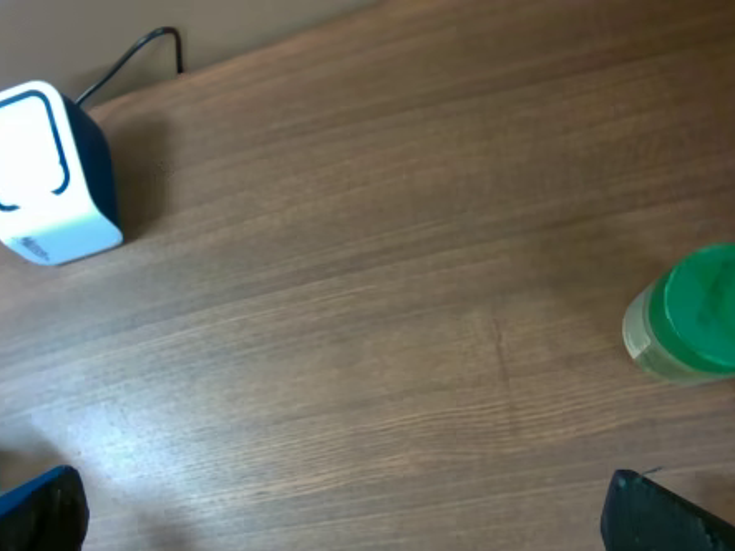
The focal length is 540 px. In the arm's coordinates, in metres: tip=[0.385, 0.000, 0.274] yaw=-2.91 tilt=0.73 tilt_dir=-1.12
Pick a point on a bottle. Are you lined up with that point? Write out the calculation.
Bottle: at (717, 317)
Where the gripper would land, going straight down: (427, 464)
Gap right in the picture ≈ 0.154 m
Gap up in the picture ≈ 0.075 m
Picture right, in the arm's axes = (cos(yaw), sin(yaw)) = (cos(-2.91), sin(-2.91)) = (-0.973, -0.230)
Picture up, in the arm's axes = (-sin(yaw), cos(yaw)) = (0.230, -0.973)
Move = gap right × picture right + gap up × picture up = 0.154 × (-0.973, -0.230) + 0.075 × (0.230, -0.973) = (-0.133, -0.108) m
Goal = tip + move = (0.385, 0.000) + (-0.133, -0.108) = (0.252, -0.108) m
Distance to move = √((-0.133)² + (-0.108)²) = 0.171 m
Lined up (within 0.02 m)? 0.171 ≥ 0.02, so no
